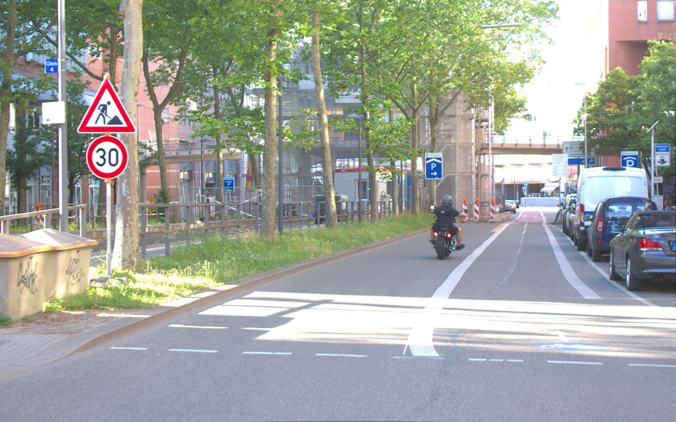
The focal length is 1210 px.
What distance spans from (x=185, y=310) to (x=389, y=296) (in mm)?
4582

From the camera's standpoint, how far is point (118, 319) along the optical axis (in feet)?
45.8

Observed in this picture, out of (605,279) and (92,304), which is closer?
(92,304)

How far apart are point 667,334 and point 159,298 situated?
6540 mm

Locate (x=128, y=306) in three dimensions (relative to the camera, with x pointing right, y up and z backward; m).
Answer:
(-2.57, -1.23, -14.97)

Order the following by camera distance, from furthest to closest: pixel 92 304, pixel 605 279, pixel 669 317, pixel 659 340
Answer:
pixel 605 279
pixel 669 317
pixel 92 304
pixel 659 340

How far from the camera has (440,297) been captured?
61.1 ft

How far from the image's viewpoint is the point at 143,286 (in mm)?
16929

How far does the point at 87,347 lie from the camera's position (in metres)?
11.6

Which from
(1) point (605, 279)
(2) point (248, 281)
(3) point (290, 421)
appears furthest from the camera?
(1) point (605, 279)

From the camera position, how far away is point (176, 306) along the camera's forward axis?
51.4 ft

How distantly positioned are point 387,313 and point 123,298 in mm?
3475

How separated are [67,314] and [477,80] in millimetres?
62506

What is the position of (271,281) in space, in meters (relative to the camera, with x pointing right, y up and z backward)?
(-1.09, -1.26, -20.42)

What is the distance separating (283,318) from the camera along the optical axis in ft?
49.0

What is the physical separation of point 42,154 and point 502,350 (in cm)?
5798

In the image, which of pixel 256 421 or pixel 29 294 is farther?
pixel 29 294

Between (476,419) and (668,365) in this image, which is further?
(668,365)

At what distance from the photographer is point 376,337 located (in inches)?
521

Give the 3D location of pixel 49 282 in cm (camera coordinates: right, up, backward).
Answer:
(-333, -87, -1400)

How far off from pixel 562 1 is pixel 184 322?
65728 mm

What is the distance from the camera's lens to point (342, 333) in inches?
534

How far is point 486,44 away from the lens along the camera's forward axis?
62913 mm
